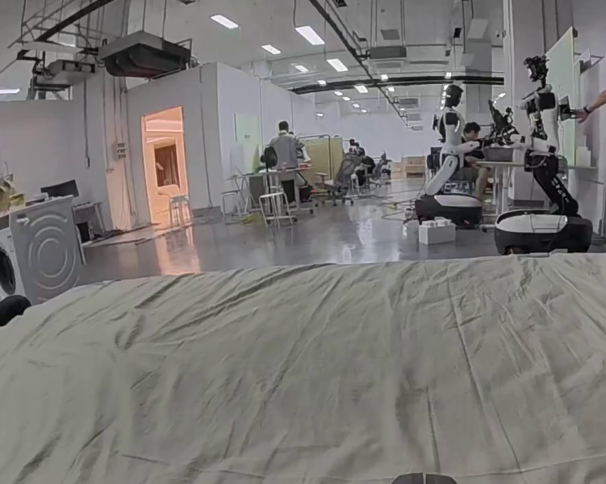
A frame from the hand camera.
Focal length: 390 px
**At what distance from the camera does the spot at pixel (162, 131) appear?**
Roughly 755.0 cm.

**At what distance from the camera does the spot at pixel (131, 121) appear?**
Roughly 744.7 cm.

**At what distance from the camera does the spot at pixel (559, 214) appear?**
Roughly 231.3 cm.

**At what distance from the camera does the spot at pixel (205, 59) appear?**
Roughly 744.3 cm.

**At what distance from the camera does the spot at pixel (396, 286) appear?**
Roughly 80.5 cm.

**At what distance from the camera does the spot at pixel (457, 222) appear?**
Roughly 372.2 cm.

